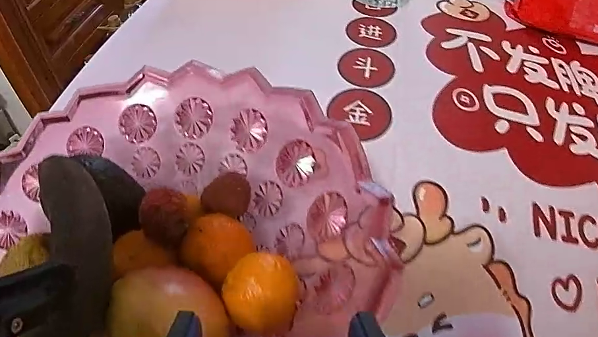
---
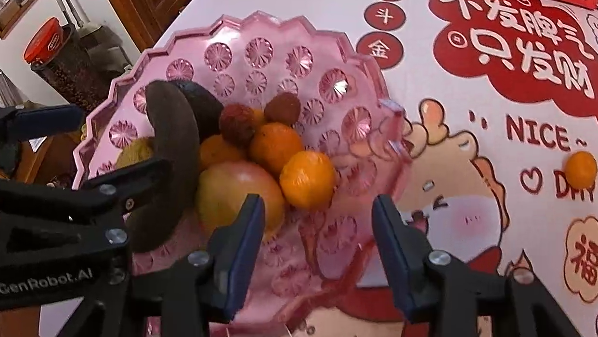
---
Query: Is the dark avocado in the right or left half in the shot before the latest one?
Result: left
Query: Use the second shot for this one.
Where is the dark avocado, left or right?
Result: left
